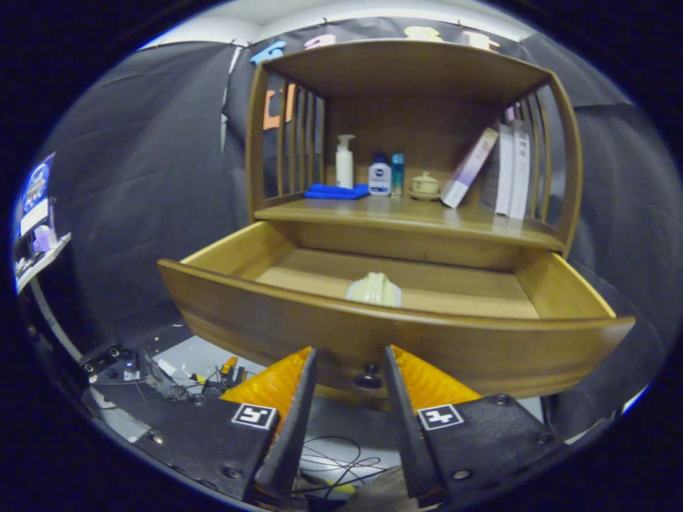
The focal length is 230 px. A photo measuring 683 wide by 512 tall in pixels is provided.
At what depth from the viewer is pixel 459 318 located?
0.123 meters

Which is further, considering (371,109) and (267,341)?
(371,109)

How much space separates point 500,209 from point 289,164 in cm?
48.6

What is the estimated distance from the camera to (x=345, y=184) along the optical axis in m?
0.580

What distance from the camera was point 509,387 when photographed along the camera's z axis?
0.132m

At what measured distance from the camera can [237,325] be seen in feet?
0.669

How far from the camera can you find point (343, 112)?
21.66 inches

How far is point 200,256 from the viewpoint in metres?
0.270

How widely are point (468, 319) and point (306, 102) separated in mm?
627

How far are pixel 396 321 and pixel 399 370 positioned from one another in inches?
1.40

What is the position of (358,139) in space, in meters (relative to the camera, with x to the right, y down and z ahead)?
(0.044, -0.388, 0.584)

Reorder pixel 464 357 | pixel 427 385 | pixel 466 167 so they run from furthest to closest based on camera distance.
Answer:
1. pixel 466 167
2. pixel 464 357
3. pixel 427 385

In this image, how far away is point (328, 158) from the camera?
2.082 feet

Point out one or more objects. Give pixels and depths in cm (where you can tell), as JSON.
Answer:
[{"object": "small lidded pot", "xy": [425, 185], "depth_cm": 51.5}, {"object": "countertop", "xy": [418, 213]}, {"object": "blue cloth", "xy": [337, 191], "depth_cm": 53.5}, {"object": "drawer", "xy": [289, 323], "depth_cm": 16.9}]

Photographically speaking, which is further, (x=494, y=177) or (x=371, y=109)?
(x=371, y=109)

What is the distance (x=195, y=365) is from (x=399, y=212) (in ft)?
3.391

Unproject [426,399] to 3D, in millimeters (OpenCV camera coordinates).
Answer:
(37, 74, 77)

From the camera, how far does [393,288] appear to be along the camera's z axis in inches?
12.62
